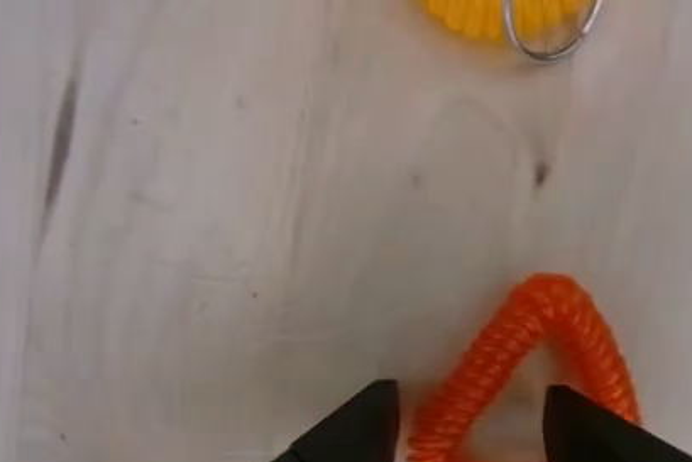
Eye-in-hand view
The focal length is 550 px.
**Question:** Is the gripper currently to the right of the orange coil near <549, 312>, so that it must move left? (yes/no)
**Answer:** No

